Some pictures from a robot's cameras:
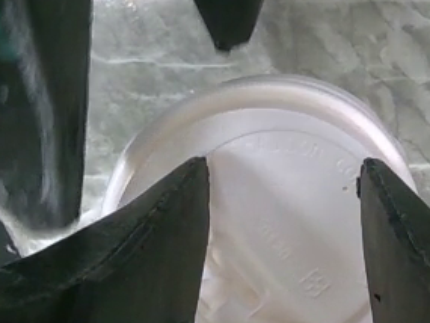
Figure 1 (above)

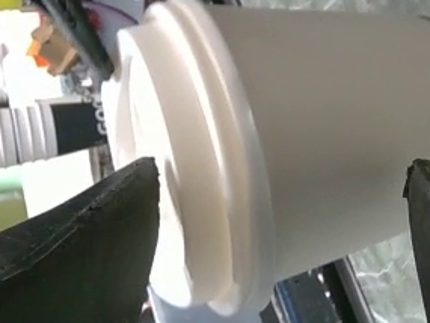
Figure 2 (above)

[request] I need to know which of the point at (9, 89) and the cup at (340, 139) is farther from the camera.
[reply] the point at (9, 89)
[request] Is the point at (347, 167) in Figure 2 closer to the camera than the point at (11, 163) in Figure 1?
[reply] no
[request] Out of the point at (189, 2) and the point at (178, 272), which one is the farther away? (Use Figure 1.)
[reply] the point at (189, 2)
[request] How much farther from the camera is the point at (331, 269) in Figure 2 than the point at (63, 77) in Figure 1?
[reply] 263 mm
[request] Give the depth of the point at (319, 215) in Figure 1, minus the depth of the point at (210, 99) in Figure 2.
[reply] 22 mm
